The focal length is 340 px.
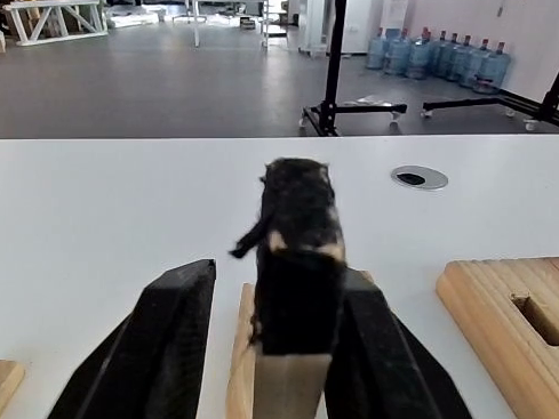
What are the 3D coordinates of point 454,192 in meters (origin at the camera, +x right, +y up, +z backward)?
(0.181, 0.017, -0.366)

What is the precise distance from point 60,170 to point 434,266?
0.382m

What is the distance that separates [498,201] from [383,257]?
0.542 feet

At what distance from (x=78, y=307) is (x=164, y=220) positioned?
106 mm

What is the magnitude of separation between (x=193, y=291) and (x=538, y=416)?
0.581 feet

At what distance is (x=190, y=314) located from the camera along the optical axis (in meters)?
0.072

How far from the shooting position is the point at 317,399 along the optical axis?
0.068 m

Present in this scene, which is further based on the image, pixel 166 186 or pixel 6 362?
pixel 166 186

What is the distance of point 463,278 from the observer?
21.5cm

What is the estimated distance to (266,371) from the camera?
6.4 cm

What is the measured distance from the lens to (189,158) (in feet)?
1.351

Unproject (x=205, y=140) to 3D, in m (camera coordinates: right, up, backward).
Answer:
(-0.097, 0.088, -0.457)

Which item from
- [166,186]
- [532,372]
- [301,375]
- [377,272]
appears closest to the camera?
[301,375]

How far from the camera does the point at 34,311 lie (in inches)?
8.38

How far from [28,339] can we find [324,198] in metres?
0.217

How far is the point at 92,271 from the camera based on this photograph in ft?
0.804

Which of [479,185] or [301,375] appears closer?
[301,375]

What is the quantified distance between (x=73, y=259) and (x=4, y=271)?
1.79 inches

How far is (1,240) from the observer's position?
0.271 meters

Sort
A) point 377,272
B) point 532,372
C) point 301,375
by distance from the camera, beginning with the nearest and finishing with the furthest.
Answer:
1. point 301,375
2. point 532,372
3. point 377,272

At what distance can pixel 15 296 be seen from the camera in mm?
223

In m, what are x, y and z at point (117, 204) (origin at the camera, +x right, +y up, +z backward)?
(-0.152, 0.004, -0.323)

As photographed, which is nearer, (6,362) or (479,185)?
(6,362)
